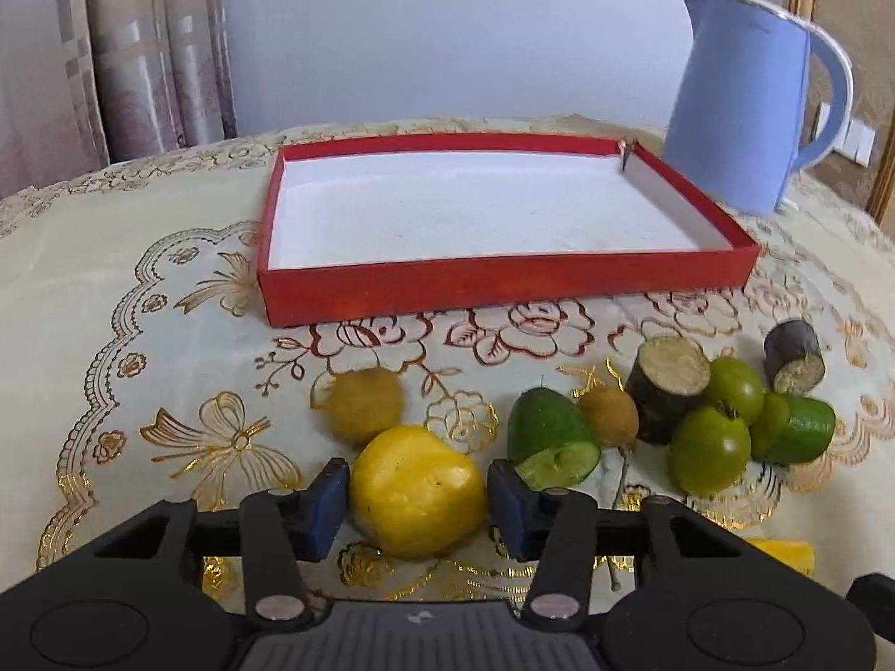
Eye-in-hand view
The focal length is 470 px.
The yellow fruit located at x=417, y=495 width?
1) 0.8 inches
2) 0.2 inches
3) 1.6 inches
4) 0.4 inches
3
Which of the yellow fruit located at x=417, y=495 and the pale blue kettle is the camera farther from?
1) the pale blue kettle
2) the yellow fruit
1
